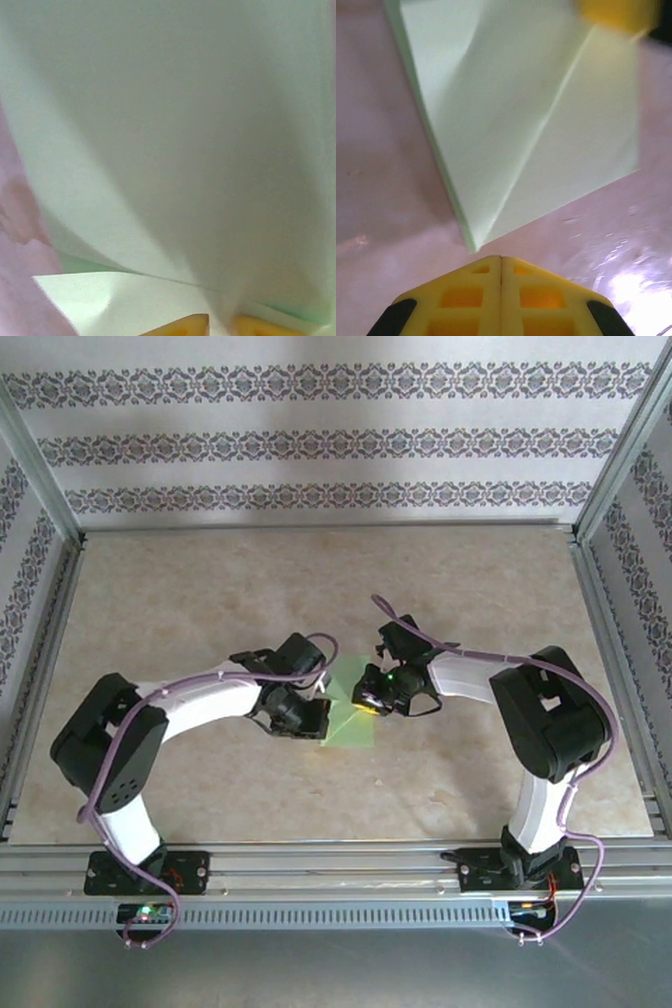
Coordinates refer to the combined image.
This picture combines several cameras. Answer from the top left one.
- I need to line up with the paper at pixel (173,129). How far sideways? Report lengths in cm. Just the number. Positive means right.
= -1.1
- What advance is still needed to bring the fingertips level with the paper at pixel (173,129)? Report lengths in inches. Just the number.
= 0.4
